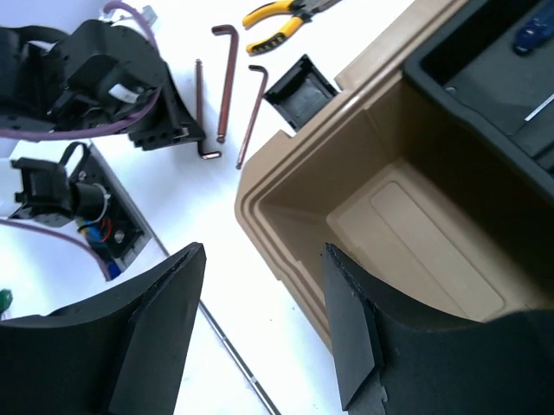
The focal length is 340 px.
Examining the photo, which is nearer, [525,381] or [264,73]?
[525,381]

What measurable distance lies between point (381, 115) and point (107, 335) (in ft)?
0.790

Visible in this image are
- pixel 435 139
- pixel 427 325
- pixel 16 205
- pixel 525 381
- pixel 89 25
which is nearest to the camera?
pixel 525 381

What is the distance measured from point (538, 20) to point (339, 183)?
187 millimetres

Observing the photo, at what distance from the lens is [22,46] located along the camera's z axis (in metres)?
0.278

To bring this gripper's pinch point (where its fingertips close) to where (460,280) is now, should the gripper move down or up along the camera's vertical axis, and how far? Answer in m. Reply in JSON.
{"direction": "down", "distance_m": 0.051}

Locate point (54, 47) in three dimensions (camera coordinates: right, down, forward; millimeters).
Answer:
(-188, -139, 283)

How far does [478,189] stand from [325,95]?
18.6 centimetres

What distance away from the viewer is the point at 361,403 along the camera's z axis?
8.5 cm

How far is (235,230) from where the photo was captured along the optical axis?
1.511 ft

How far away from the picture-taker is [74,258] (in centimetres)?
60.2

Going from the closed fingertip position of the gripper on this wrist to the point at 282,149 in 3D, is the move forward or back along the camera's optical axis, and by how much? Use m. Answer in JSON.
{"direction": "forward", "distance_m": 0.098}

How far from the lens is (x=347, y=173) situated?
32.4 centimetres

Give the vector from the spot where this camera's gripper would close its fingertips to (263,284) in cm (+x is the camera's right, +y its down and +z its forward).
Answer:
(-1.1, 7.5, 28.6)

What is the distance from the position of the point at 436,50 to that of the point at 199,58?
1.316 feet

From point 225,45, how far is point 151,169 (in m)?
0.223

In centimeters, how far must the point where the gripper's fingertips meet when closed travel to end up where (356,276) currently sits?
5.5

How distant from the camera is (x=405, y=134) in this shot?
31.3cm

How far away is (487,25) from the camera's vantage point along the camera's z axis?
0.217 metres

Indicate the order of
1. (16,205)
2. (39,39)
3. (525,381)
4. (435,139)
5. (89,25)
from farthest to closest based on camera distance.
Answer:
(16,205) > (435,139) > (39,39) > (89,25) > (525,381)

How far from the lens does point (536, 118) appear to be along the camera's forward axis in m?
0.221

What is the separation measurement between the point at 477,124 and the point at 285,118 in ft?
0.487

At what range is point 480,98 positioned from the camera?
23.6cm

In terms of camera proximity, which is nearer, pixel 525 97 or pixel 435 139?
pixel 525 97

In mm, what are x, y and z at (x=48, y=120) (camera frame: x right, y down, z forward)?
(-195, -79, 286)

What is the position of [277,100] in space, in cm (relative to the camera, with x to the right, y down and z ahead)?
(0.0, -9.6, 29.0)
